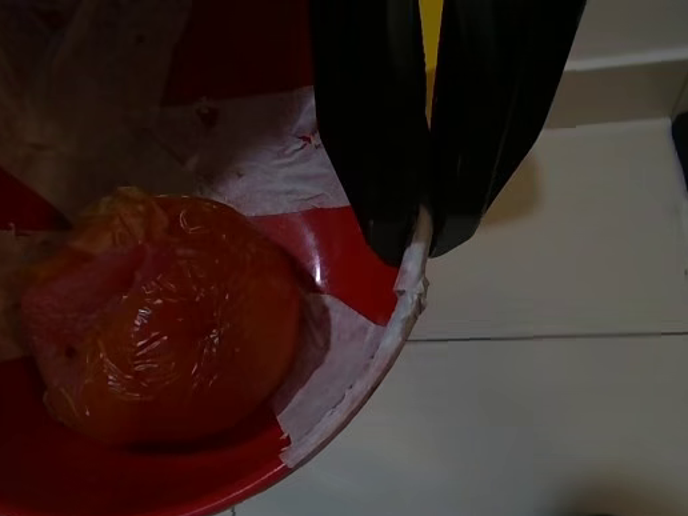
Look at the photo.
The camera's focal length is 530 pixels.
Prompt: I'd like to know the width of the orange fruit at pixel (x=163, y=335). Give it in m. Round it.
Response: 0.07

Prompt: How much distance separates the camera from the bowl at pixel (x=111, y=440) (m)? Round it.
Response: 0.13

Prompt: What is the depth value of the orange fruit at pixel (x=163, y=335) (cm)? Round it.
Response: 12

